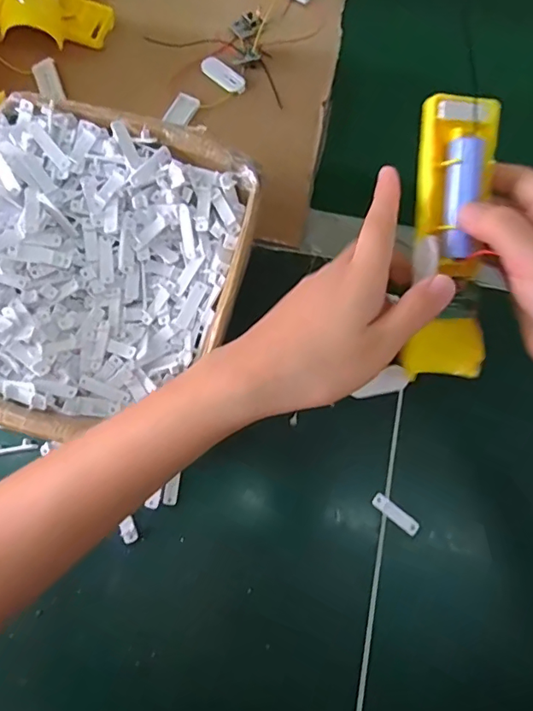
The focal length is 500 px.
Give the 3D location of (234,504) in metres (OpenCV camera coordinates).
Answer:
(-0.024, 0.113, 0.381)

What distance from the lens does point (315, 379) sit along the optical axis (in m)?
0.247

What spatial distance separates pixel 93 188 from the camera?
1.180ft

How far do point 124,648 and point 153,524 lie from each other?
83 mm

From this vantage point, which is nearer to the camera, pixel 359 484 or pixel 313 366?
pixel 313 366

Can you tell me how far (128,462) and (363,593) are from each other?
8.22 inches

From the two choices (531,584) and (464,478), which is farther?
(464,478)

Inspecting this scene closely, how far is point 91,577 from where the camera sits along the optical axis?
0.362 metres

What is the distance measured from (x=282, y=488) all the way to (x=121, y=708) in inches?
7.13

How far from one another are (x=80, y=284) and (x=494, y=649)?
0.453m

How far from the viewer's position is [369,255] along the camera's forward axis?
268mm

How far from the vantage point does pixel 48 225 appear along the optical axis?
361 millimetres

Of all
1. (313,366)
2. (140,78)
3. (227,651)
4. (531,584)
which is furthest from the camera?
(140,78)

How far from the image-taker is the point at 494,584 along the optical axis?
17.35 inches

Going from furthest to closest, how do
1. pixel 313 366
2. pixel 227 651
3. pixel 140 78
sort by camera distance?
1. pixel 140 78
2. pixel 227 651
3. pixel 313 366

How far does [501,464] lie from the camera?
0.451 m

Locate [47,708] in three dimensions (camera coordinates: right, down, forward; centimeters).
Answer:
(-14.6, 23.6, 33.5)

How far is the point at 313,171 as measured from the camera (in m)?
0.444

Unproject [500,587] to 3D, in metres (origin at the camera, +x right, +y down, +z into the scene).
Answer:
(0.204, 0.202, 0.436)

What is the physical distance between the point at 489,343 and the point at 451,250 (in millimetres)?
200

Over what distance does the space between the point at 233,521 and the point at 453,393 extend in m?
0.242

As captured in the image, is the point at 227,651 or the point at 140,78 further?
the point at 140,78

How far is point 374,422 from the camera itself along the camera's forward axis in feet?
1.272
